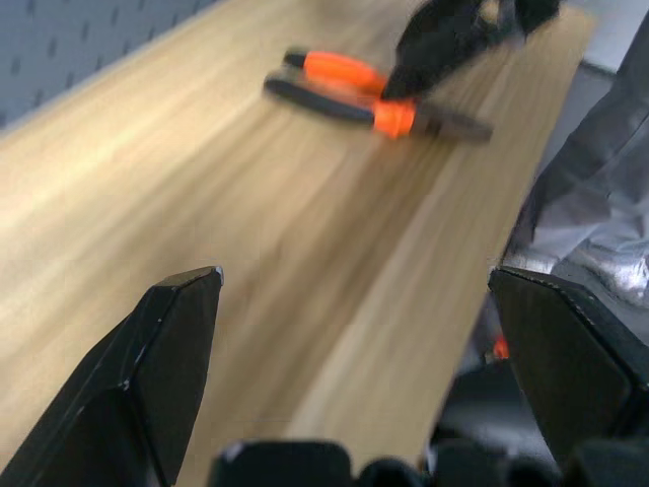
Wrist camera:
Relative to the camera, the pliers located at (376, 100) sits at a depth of 27.0 cm.
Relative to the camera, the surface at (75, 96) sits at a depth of 25.6 cm.
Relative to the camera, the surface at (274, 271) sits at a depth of 21.2 cm.
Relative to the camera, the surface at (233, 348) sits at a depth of 18.9 cm.
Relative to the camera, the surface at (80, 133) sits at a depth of 24.2 cm.
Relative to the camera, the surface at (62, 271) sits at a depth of 19.5 cm.
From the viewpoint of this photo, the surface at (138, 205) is 22.1 cm away.
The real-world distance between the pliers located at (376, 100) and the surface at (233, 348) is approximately 18.5 cm.
